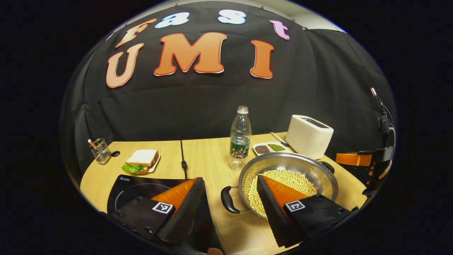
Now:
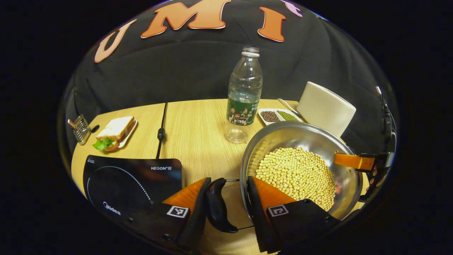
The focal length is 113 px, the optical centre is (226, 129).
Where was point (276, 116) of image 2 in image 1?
[267, 149]
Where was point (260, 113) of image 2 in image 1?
[254, 148]
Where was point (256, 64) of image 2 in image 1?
[246, 120]
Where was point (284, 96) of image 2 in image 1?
[275, 129]
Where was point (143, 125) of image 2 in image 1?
[165, 157]
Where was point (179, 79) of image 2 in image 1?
[189, 120]
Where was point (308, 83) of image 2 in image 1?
[292, 116]
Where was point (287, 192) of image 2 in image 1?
hidden
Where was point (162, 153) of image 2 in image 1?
[187, 177]
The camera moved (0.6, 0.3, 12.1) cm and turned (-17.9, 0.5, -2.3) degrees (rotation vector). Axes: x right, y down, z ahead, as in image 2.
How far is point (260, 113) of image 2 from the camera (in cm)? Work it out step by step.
In image 1: (254, 148)
Lens distortion: small
Without the rotation = (254, 148) rotated by (17.9, -0.5, 2.3) degrees = (253, 113)
Shift in x = 253 - 260 = -7 px, too small to triangulate
Depth by eye: about 34.6 cm
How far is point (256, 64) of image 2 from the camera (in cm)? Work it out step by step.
In image 1: (246, 120)
Lens distortion: too large to triangulate
Depth by eye: about 13.9 cm
